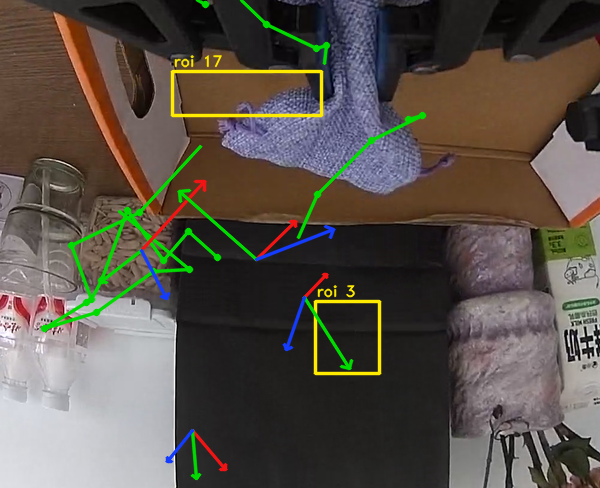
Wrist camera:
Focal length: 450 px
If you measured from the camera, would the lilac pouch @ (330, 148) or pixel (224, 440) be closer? the lilac pouch @ (330, 148)
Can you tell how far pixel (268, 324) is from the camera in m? 0.390 meters, roughly.
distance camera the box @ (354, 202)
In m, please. Estimated at 0.307 meters.
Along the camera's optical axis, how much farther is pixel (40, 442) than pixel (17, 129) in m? I'd say 0.105 meters.
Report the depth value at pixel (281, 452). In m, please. It's about 0.357 meters away.
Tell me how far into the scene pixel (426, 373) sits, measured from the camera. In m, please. It's 0.387 meters away.
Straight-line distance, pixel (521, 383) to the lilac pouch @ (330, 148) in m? About 0.338 meters apart.
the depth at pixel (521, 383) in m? Approximately 0.373 meters.
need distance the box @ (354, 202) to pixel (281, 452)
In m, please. Estimated: 0.221 meters.
